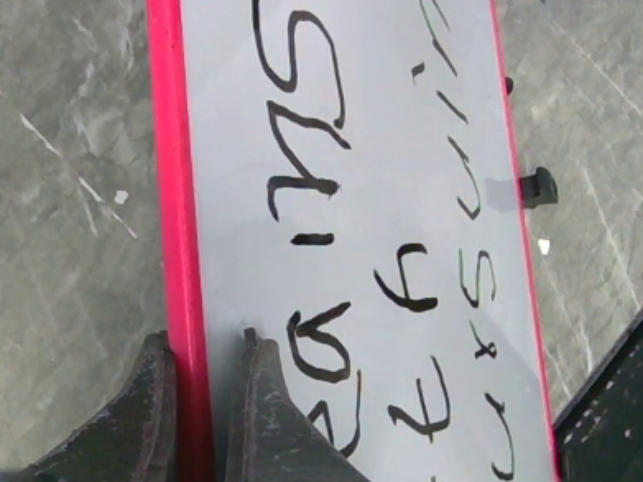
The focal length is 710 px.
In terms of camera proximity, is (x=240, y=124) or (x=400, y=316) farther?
(x=400, y=316)

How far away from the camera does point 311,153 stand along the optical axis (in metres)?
0.182

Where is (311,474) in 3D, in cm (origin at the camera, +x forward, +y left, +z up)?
(7.8, 0.1, -2.6)

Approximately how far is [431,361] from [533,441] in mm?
134

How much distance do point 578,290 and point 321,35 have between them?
0.290 meters

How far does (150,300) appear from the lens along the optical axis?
0.339 metres

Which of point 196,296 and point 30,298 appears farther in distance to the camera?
point 30,298

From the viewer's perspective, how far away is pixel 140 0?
361mm

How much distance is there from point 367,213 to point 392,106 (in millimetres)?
52

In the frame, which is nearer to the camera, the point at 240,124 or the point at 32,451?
the point at 240,124

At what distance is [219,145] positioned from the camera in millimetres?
146

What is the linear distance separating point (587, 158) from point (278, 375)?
381mm

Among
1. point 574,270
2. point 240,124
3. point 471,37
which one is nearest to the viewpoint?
point 240,124

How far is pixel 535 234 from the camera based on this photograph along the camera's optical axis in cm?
42.7

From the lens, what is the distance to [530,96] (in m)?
0.441

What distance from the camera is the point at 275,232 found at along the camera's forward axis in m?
0.160

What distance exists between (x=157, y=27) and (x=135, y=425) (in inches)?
3.22

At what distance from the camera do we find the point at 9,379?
0.309 m

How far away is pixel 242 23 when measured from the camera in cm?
16.2

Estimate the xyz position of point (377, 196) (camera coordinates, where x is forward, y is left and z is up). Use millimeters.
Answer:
(220, -16, 13)

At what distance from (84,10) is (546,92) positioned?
0.894ft

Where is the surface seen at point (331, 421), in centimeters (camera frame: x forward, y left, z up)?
(17.1, -0.2, -4.4)

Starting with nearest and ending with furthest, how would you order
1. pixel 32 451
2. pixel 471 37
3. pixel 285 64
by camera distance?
1. pixel 285 64
2. pixel 32 451
3. pixel 471 37
